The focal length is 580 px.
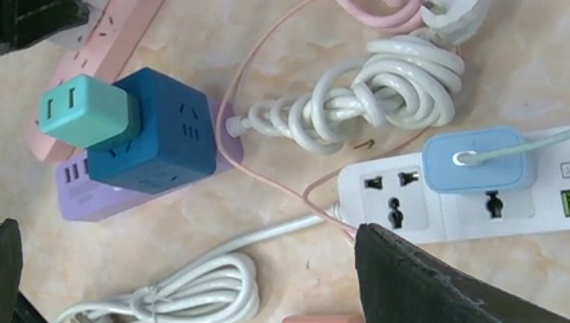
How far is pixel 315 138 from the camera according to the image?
1.146ft

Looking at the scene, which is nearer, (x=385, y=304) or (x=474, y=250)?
(x=385, y=304)

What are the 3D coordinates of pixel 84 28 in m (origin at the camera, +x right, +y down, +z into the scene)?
(-0.161, -0.107, 0.445)

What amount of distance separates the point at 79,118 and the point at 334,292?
18.9 cm

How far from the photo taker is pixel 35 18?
368 mm

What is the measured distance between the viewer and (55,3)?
1.247 feet

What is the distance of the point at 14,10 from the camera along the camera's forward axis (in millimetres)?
346

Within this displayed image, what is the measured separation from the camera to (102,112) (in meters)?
0.304

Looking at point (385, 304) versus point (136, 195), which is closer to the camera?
point (385, 304)

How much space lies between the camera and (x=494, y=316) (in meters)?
0.093

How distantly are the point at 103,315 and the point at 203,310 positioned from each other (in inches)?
3.73

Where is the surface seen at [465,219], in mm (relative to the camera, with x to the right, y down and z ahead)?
(90, 29, 310)

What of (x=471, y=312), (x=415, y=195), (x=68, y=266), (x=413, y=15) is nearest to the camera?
(x=471, y=312)

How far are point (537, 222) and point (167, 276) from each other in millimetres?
241

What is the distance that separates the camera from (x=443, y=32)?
1.055ft

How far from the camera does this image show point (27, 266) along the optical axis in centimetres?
50.2

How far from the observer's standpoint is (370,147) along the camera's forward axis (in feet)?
1.168

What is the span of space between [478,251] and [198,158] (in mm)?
170

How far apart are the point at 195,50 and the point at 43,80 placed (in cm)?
17.7

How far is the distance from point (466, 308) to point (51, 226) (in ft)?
1.519

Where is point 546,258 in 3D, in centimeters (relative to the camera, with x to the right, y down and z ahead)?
(13.3, 5.0, 32.0)

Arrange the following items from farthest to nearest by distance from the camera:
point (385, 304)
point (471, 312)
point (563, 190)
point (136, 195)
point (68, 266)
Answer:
point (68, 266)
point (136, 195)
point (563, 190)
point (385, 304)
point (471, 312)

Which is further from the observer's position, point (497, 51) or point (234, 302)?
point (234, 302)
